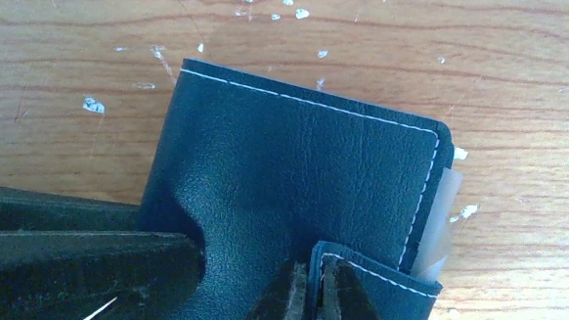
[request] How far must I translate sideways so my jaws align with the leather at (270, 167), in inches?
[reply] 0.5 in to the left.
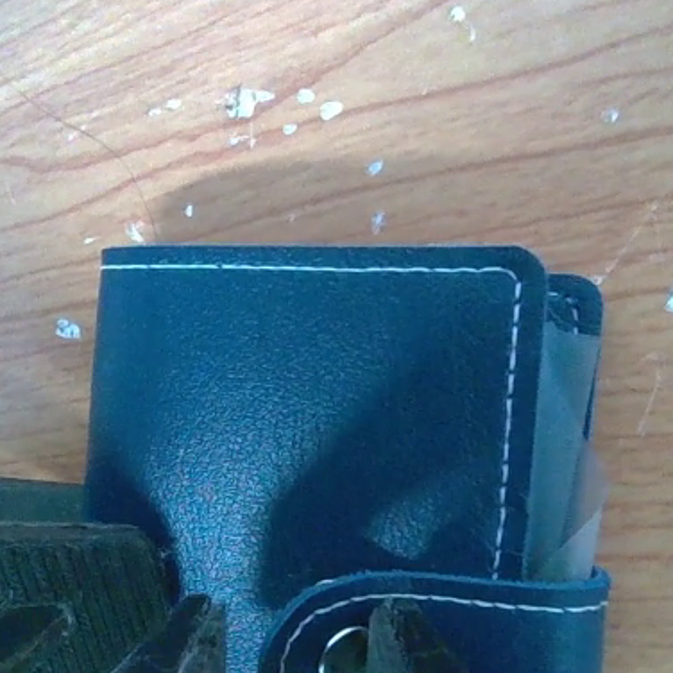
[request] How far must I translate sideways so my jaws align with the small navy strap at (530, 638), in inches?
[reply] 1.1 in to the right.
